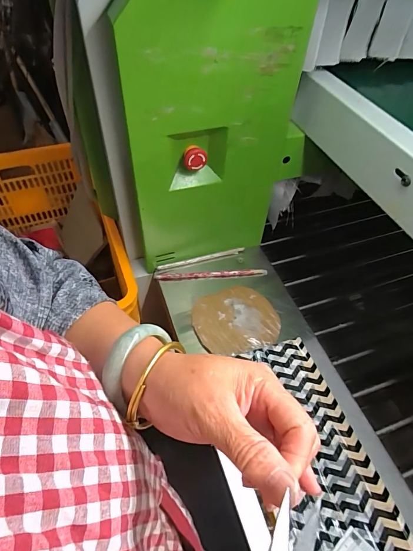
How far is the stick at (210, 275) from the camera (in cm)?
69.8
